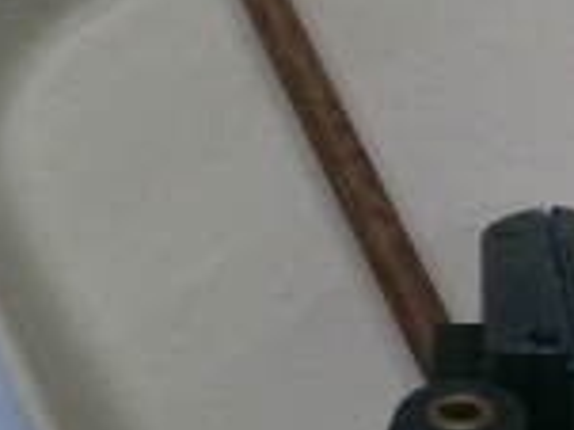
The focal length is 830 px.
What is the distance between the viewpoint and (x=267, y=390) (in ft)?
0.38

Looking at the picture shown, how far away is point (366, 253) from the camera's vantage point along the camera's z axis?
120mm

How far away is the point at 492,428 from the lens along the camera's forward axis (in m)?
0.06

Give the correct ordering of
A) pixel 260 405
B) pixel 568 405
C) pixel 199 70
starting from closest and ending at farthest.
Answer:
1. pixel 568 405
2. pixel 260 405
3. pixel 199 70

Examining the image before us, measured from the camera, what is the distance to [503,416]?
0.06 meters

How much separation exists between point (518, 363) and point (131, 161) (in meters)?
0.08

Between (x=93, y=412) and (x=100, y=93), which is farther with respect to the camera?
(x=100, y=93)

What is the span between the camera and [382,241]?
0.389ft

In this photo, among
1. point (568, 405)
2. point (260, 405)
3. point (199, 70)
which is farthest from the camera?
point (199, 70)

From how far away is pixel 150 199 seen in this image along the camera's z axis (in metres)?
0.13

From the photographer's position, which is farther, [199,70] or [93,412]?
[199,70]

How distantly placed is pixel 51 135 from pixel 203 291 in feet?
0.13

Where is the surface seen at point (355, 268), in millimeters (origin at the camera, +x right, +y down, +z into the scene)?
(10, 8, 120)

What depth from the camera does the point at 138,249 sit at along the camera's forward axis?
0.13 m

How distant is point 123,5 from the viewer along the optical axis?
15.2cm

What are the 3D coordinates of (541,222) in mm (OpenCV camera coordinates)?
(30, 1, 95)

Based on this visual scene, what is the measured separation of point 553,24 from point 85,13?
7.9 cm

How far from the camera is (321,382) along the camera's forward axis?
115 mm

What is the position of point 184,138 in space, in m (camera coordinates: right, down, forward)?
(-0.015, -0.012, 0.137)

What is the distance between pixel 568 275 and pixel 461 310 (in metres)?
0.03

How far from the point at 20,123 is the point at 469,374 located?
0.09 m

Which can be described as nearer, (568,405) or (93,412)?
(568,405)
